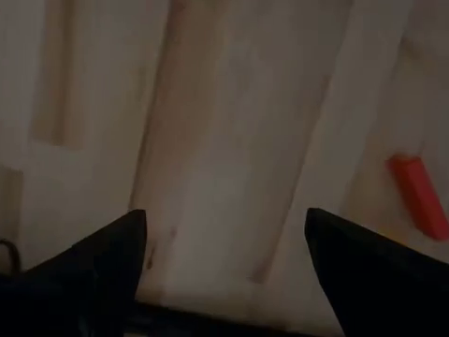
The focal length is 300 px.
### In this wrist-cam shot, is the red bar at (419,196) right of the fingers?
Yes.

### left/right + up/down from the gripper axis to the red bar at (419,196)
16.6 cm to the right, 4.6 cm down.

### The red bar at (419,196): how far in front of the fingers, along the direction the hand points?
Around 12.5 cm.

